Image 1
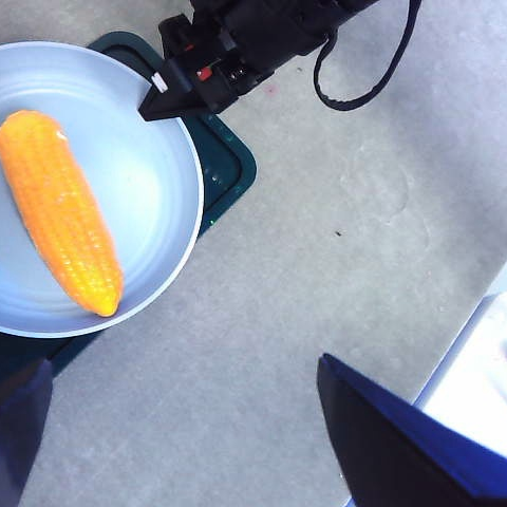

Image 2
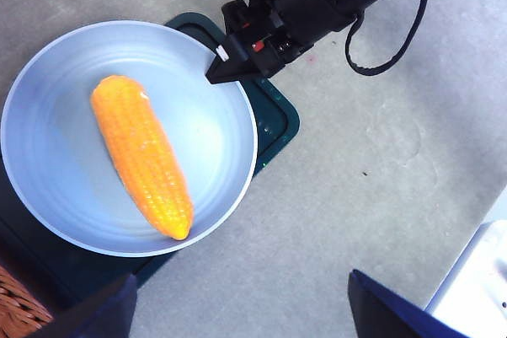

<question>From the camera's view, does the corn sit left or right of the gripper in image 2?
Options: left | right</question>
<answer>left</answer>
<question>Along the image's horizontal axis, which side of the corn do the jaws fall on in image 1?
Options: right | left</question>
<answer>right</answer>
